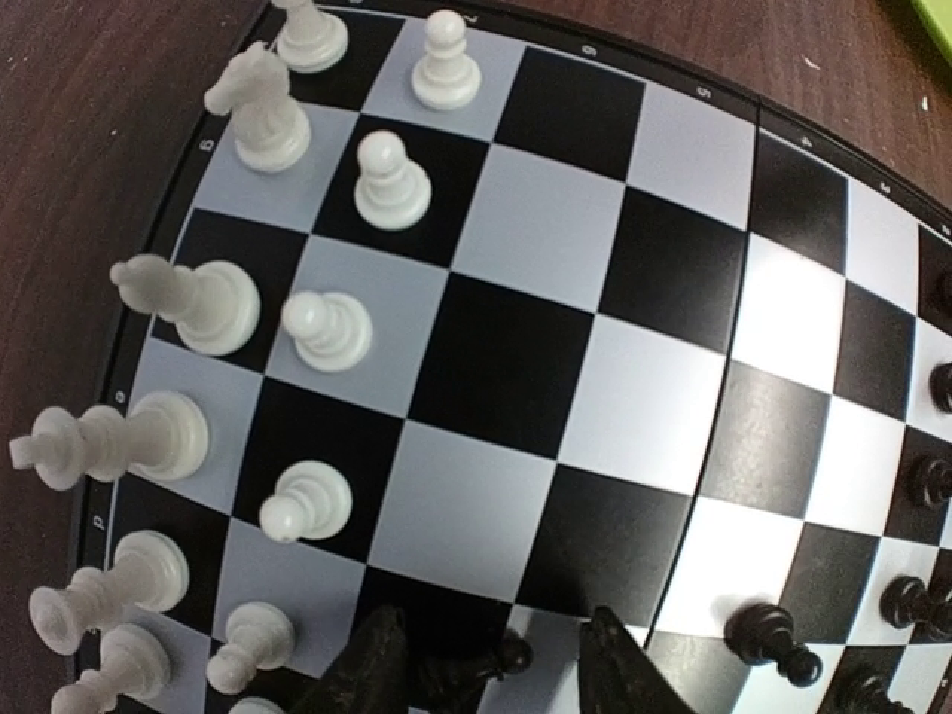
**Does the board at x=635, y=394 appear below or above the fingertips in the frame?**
Above

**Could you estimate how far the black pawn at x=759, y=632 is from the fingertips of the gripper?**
Approximately 6.0 centimeters

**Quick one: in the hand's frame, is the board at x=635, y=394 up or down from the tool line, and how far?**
Up by 4.0 centimeters

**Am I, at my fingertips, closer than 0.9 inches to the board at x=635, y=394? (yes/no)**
No

